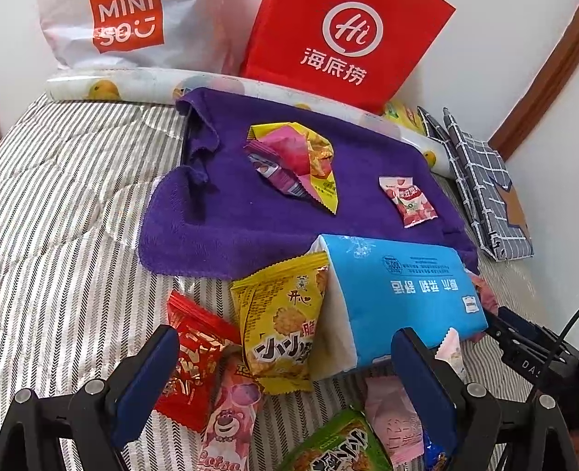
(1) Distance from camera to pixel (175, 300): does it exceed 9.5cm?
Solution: Yes
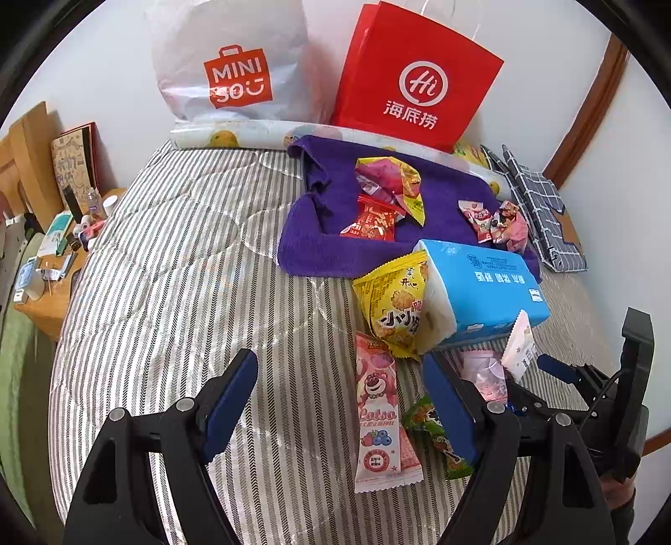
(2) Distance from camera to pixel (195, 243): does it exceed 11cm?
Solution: Yes
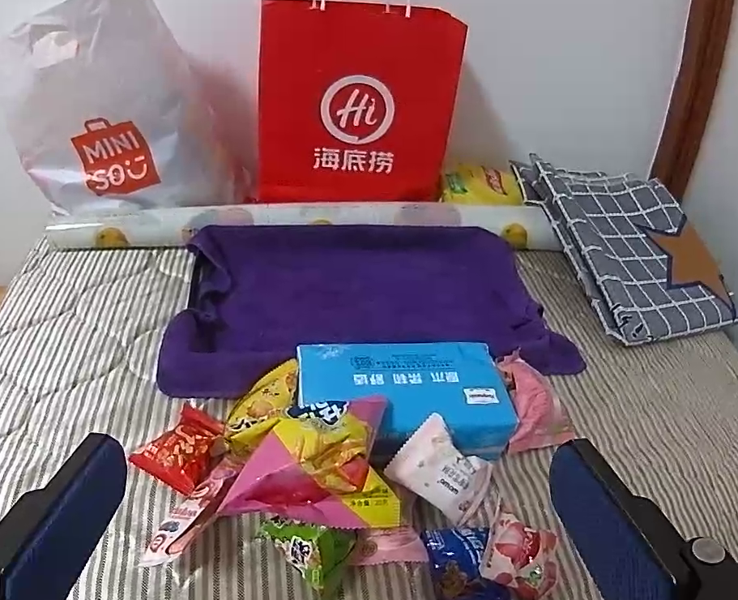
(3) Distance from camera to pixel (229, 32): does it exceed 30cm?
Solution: Yes
